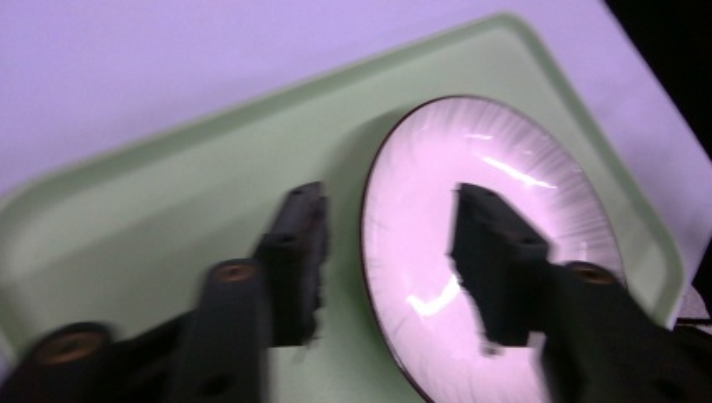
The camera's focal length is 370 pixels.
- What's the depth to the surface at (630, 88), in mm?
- The depth is 385mm.
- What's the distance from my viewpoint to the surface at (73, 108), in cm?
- Approximately 15.2cm.
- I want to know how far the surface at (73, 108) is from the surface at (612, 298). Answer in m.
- About 0.195m.
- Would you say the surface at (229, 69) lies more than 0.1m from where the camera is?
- Yep
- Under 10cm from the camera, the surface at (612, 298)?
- Yep
